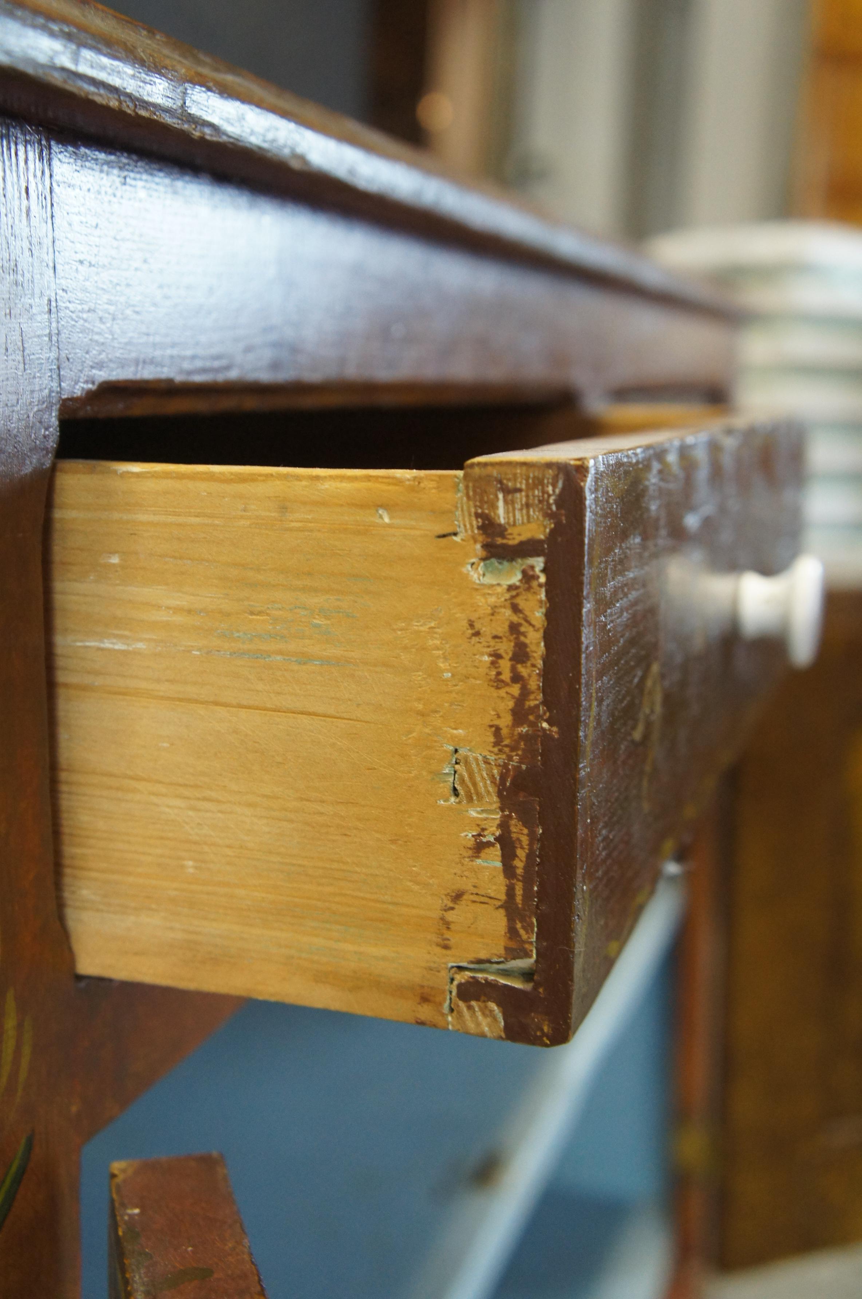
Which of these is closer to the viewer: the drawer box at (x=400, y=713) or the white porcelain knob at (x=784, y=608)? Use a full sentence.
Between the drawer box at (x=400, y=713) and the white porcelain knob at (x=784, y=608), the one more in the foreground is the drawer box.
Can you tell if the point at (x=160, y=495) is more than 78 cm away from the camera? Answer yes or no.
no
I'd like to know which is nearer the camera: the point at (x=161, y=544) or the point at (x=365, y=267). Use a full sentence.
Out of the point at (x=161, y=544) and the point at (x=365, y=267), closest to the camera is the point at (x=161, y=544).
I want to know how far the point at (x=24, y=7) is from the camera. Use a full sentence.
The distance between the camera and the point at (x=24, y=7) comes out to 39.9 cm.
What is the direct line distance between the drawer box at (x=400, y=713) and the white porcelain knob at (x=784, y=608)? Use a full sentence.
A string stretched from the drawer box at (x=400, y=713) to the white porcelain knob at (x=784, y=608) would measure 20.1 cm.
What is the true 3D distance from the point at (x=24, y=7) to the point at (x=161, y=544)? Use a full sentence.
The point at (x=24, y=7) and the point at (x=161, y=544) sit about 13.1 cm from each other.
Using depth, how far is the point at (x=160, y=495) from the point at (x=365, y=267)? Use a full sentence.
From the point at (x=160, y=495) to the point at (x=365, y=267) it is 18.1 cm.
